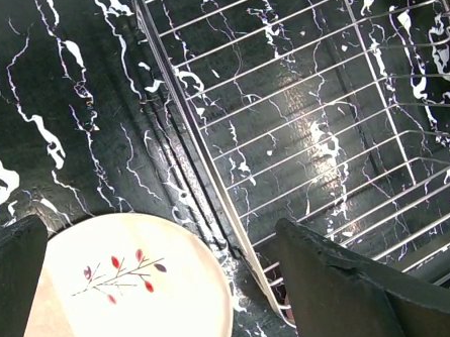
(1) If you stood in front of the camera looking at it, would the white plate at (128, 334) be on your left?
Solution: no
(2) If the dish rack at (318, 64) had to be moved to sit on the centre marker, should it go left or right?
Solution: left
